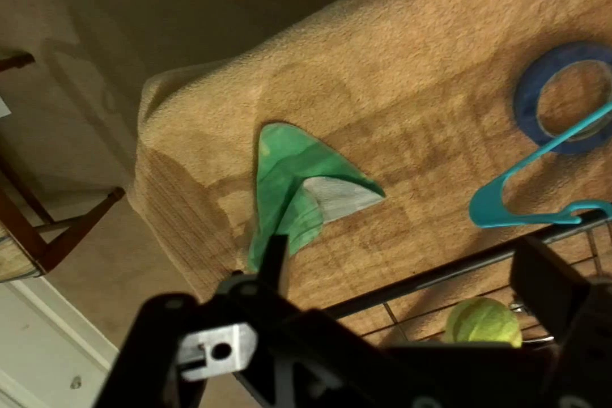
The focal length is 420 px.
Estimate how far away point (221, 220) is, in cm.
52.2
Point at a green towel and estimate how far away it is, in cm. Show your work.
Location: (313, 188)
Endpoints: (259, 138), (318, 233)
Apparent size = √((318 − 259)² + (233 − 138)²) = 112 px
Physical size ≈ 13.5 cm
Depth = focal length × physical size / apparent size = 420 × 13.5 / 112 = 50.6 cm
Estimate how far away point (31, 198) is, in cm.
124.7
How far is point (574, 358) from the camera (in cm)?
8.2
